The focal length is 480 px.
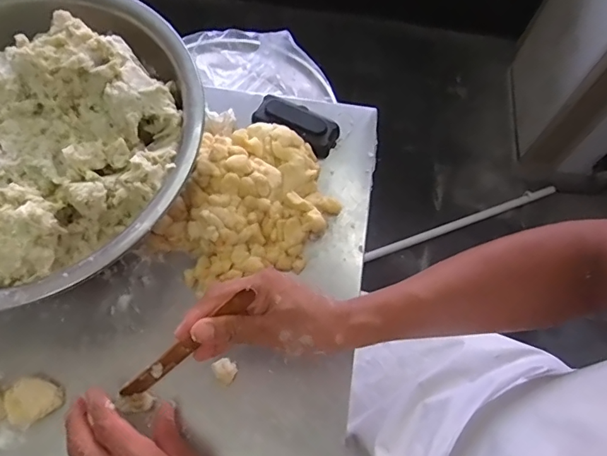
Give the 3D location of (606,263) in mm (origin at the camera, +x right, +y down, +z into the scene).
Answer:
(249, 29, 391)

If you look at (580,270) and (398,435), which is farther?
(398,435)

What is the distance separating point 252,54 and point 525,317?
0.921 m

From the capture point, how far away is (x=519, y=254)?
406 mm

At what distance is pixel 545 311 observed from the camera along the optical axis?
43.6cm

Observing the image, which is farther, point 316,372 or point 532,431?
point 316,372

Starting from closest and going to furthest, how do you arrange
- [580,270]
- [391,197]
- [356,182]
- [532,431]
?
1. [532,431]
2. [580,270]
3. [356,182]
4. [391,197]

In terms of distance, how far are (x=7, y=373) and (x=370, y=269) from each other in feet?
3.738

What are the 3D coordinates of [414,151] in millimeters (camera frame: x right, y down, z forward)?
(420, -289, 1793)

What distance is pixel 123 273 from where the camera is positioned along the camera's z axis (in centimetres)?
54.4

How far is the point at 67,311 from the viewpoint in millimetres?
527

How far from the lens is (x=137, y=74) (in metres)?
0.500

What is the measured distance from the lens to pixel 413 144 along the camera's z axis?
5.880ft

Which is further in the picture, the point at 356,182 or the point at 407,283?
the point at 356,182

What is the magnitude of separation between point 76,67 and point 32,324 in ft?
0.918

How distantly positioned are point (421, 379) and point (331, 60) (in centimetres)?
179.8

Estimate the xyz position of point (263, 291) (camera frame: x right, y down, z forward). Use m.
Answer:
(-0.034, 0.054, 0.408)

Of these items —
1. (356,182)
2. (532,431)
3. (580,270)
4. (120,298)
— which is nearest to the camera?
(532,431)

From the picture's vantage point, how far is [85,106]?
1.651ft

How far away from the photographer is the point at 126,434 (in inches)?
15.97

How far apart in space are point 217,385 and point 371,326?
18.2 cm

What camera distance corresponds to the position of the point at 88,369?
504 mm

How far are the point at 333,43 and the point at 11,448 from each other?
1.921 meters
